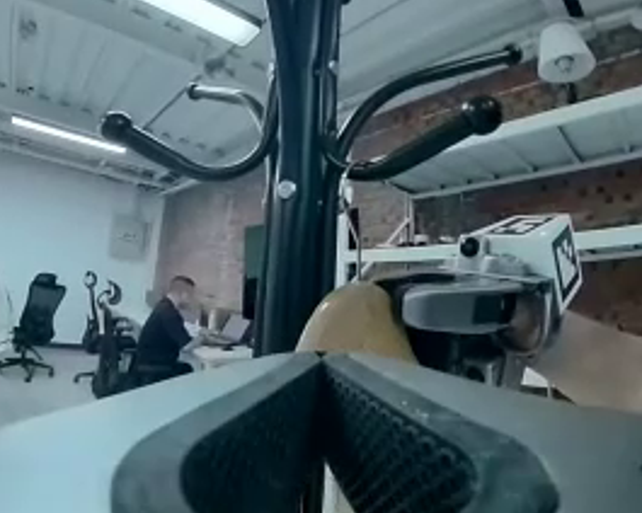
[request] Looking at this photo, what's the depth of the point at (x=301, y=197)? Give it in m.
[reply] Around 0.231 m.
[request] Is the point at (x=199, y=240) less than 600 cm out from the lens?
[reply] Yes
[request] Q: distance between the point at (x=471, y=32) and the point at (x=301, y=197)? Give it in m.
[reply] It's about 2.432 m.
